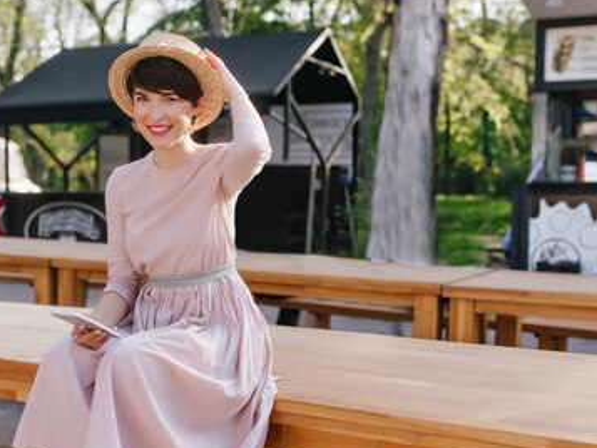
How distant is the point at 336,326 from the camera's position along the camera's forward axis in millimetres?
8349

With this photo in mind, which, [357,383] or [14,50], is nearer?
[357,383]

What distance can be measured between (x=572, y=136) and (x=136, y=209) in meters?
9.15

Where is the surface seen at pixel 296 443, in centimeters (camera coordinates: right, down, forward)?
(0, 53, 229)

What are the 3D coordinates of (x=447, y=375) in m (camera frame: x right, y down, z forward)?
(0.39, 0.40, 2.58)

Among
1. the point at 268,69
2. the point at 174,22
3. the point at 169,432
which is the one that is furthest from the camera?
the point at 174,22

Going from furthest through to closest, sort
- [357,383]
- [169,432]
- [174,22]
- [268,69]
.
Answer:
[174,22]
[268,69]
[357,383]
[169,432]

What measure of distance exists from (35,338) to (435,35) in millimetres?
8114

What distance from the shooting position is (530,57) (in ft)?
77.8

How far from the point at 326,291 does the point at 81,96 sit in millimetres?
7476

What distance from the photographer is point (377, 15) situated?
16277 millimetres

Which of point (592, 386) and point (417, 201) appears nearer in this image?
point (592, 386)

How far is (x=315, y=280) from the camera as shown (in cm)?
431

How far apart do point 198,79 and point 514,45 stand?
22431mm

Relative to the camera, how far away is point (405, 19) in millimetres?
10399

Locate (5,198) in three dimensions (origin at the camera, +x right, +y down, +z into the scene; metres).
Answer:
(-3.62, -0.33, 11.62)

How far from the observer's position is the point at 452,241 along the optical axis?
18730mm

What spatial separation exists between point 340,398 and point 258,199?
8748 mm

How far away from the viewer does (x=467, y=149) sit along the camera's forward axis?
90.9ft

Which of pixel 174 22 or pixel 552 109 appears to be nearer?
pixel 552 109

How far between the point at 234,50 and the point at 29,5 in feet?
58.2

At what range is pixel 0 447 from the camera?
4.45 meters

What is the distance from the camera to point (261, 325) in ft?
7.94
